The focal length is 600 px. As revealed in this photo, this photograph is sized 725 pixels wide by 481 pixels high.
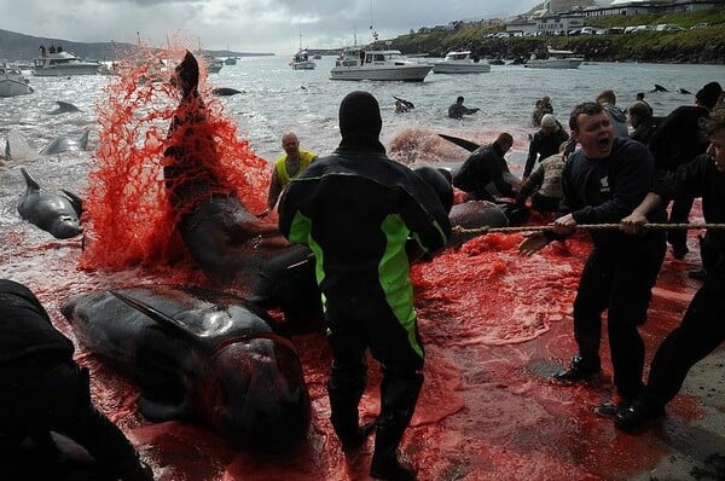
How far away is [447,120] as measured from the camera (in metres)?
29.8

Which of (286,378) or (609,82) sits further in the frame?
(609,82)

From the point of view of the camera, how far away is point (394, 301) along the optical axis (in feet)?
11.9

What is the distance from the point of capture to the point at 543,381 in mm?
5133

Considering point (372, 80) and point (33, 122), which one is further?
point (372, 80)

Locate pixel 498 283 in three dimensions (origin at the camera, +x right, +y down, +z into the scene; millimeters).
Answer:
(1680, 530, 7391)

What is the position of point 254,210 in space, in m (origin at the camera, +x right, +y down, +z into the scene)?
(-1.77, -0.49, 9.80)

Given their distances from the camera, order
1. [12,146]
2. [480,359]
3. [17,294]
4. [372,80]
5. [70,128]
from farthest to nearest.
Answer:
[372,80]
[70,128]
[12,146]
[480,359]
[17,294]

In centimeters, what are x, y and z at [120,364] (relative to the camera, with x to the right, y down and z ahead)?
(-222, 114, 548)

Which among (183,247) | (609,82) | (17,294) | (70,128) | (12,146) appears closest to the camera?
(17,294)

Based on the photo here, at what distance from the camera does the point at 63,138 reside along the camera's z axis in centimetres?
2230

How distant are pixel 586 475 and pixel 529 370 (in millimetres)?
1479

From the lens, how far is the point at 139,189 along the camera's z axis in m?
9.44

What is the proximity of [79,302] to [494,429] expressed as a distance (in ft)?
14.4

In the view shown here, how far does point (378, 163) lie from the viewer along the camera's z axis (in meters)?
3.58

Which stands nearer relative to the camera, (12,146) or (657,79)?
(12,146)

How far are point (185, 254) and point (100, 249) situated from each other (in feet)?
5.63

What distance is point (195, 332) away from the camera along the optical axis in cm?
482

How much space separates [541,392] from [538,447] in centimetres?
78

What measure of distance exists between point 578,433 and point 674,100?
34.6m

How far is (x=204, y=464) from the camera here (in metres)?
4.31

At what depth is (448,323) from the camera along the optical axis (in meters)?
6.46

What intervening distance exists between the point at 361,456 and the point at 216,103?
23.4 feet
